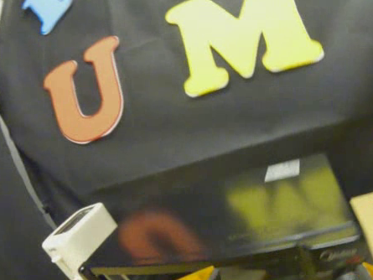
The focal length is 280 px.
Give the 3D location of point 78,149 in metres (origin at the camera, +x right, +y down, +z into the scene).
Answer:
(-0.348, 0.024, 0.798)

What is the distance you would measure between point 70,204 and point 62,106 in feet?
1.199

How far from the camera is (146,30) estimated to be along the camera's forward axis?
67.2cm

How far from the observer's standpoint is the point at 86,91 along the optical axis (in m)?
0.751

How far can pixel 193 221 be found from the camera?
0.336 m

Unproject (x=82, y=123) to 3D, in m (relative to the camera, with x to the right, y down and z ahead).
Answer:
(-0.324, -0.062, 0.775)

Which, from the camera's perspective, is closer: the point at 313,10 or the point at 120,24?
the point at 313,10

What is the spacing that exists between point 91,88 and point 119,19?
0.232 meters

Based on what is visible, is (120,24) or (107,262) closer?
(107,262)

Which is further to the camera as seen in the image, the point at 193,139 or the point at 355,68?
the point at 193,139

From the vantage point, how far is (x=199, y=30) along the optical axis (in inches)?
24.78

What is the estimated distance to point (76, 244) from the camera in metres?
0.608

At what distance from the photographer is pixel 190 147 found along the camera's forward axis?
2.192ft

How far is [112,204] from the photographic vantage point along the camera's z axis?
0.793 m

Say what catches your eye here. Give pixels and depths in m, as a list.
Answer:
- black electric oven (229, 220): 0.302 m

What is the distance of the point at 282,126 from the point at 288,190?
0.312 m

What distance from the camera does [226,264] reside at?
0.227m

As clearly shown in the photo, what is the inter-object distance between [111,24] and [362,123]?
0.748m
